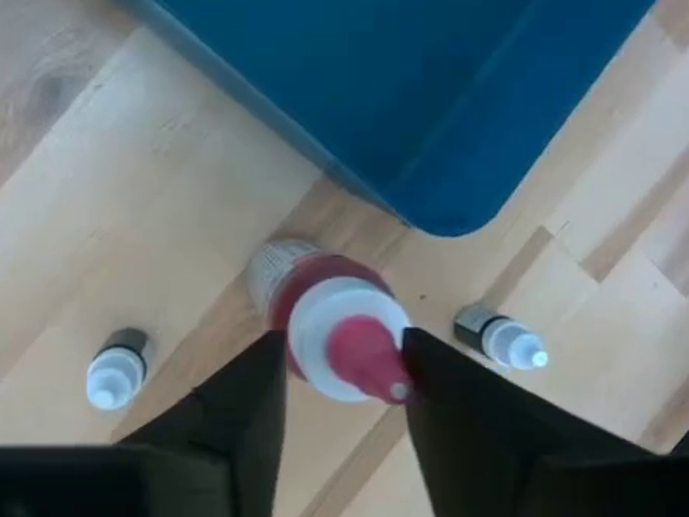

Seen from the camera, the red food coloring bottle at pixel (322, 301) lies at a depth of 0.114m.
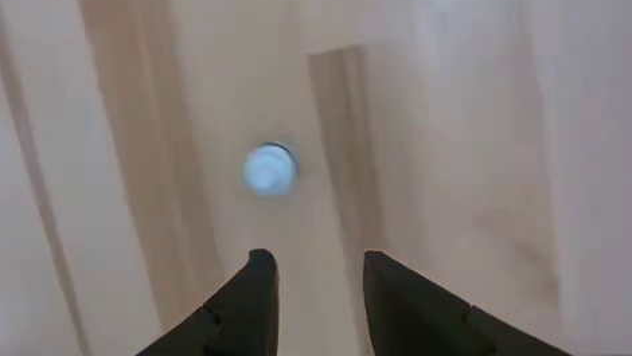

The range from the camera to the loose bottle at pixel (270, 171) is 0.149m.
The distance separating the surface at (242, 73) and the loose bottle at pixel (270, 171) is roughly 0.055m.
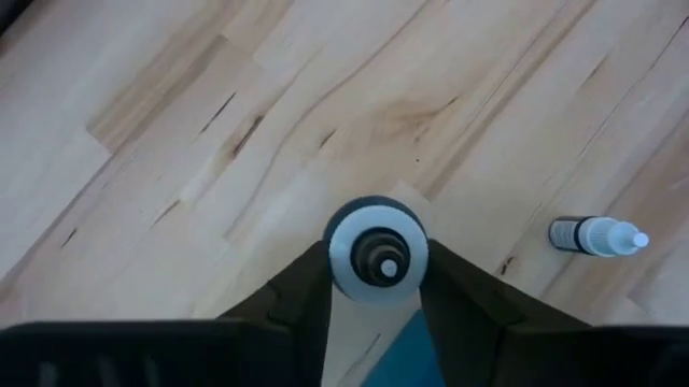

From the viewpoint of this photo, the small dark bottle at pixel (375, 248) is 0.092m away.
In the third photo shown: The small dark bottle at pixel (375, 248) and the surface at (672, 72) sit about 0.213m from each other.
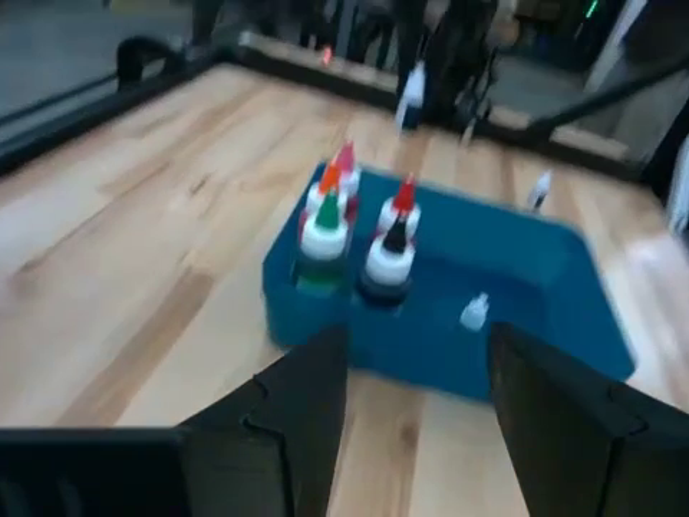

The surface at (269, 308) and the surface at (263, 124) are 0.386m apart.
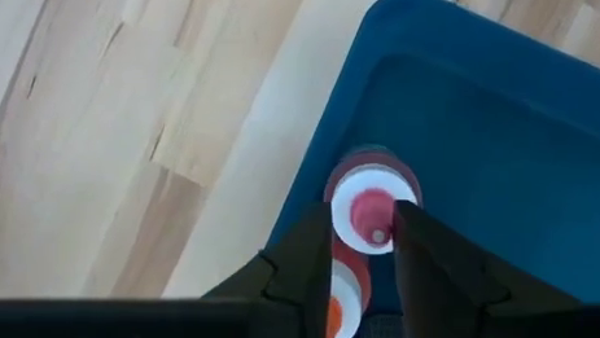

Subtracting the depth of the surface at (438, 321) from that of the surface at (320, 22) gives 0.148m.
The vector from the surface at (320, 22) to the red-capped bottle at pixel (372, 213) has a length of 0.135m.
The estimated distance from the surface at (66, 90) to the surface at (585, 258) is 0.299m.
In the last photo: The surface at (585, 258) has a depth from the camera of 0.215m.
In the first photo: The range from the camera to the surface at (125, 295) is 0.189m.
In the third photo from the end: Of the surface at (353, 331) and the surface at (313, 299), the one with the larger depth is the surface at (353, 331).
